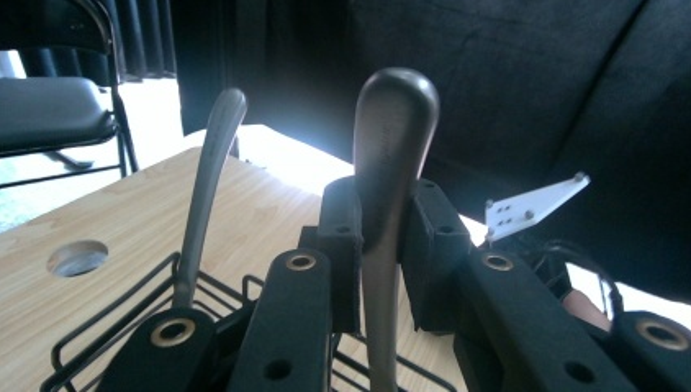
Say which is nearer to the lens: the surface at (141,150) or the surface at (492,130). Answer in a sentence.
That's the surface at (492,130).

Farther one, the surface at (254,89) or the surface at (624,128)? Answer in a sentence.
My answer is the surface at (254,89).

Between the surface at (333,146) and the surface at (619,77), which is nearer the lens? Answer in a sentence.
It looks like the surface at (619,77) is nearer.

Range to the surface at (252,241), in centimeters? Round it. Tell me briefly.
Estimated at 40 cm.

Can you measure the surface at (254,89) to the surface at (619,77), in centimeters? Round it. Tell me briefly.
Best guess: 123 cm.

Determine the distance from the surface at (492,130) to the surface at (141,150). Measure in centimeters. Round it. Tell me briefly.
147 cm

